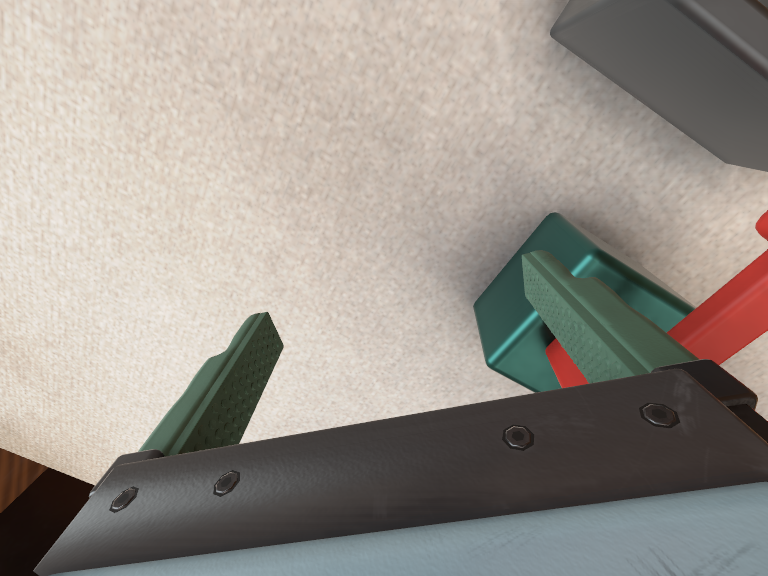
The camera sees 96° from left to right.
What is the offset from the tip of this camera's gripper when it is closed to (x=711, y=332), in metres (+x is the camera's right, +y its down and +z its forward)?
(0.120, 0.010, -0.020)

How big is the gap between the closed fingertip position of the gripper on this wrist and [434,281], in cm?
11.4

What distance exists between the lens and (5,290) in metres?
0.312

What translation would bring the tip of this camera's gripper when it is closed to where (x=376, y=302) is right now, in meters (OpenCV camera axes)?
(-0.010, 0.005, 0.122)

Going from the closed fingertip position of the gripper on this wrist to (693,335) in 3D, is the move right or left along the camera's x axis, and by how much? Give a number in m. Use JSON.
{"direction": "right", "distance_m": 0.116}

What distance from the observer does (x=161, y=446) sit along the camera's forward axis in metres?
0.093

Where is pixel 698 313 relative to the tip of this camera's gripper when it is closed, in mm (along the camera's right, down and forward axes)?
(120, 3, -15)

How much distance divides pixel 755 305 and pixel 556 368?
7.8 cm

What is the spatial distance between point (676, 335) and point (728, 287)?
0.081ft

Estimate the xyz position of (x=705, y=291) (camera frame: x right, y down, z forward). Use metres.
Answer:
(0.223, 0.002, 0.241)

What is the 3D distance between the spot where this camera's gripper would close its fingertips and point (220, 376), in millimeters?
73

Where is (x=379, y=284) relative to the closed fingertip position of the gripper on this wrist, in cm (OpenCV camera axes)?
(-0.8, -0.9, 11.4)

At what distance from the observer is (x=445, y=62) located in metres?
0.196

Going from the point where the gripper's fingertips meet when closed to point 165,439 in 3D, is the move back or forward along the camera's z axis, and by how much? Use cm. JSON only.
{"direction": "back", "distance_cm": 5.8}

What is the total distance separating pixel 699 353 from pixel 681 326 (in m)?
0.012

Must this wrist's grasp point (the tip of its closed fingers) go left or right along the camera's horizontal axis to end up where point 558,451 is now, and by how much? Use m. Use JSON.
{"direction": "right", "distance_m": 0.021}

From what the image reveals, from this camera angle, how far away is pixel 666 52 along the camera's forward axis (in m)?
0.131

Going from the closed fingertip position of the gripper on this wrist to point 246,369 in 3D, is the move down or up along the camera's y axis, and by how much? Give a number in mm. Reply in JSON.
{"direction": "down", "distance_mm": 23}

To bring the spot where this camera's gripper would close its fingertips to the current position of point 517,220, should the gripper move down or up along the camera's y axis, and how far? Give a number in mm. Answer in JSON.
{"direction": "up", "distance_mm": 52}

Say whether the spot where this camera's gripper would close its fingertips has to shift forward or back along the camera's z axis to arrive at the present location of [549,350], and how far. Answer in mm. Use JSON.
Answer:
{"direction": "forward", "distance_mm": 38}
